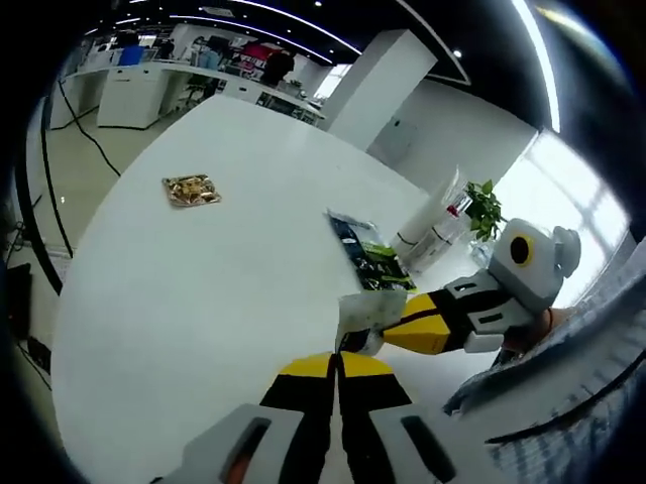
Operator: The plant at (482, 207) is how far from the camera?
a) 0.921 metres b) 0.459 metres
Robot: a
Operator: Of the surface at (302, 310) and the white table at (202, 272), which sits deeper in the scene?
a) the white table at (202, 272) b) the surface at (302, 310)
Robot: b
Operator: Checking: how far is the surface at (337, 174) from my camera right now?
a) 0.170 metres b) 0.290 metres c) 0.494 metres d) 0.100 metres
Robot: c
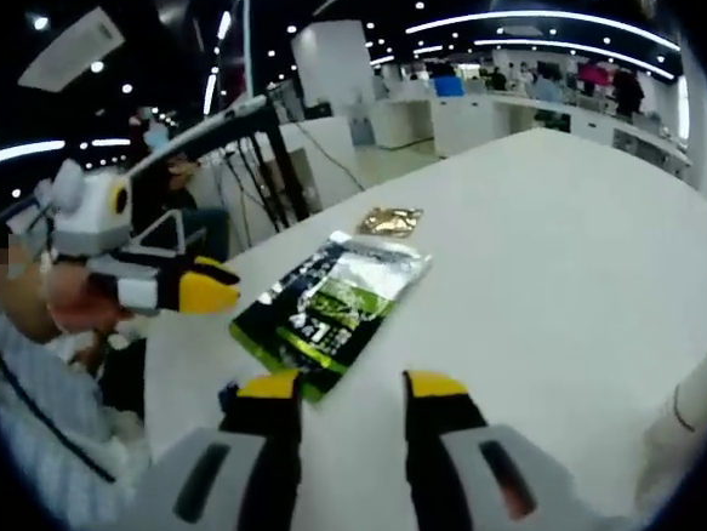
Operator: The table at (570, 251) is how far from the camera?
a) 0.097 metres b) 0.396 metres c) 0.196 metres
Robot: c
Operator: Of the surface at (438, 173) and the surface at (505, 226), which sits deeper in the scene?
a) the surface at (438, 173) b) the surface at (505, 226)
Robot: a
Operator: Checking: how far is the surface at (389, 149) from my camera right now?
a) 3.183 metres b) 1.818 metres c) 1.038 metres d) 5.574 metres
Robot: a
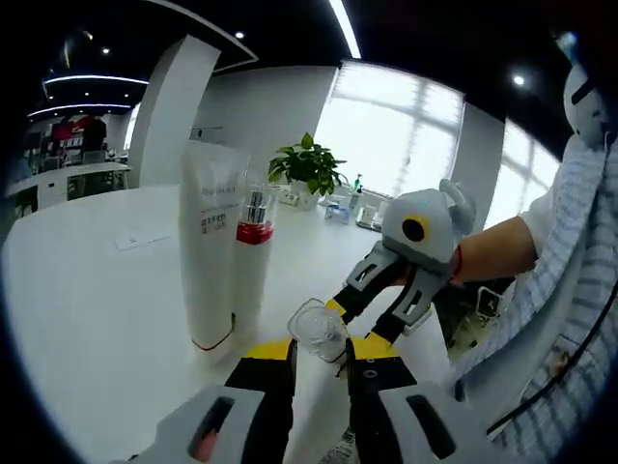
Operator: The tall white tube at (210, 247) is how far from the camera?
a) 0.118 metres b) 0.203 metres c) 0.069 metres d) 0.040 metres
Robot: a
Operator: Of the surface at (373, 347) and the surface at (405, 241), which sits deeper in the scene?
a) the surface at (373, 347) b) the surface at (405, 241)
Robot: b
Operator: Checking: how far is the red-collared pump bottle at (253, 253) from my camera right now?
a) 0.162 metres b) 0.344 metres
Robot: a
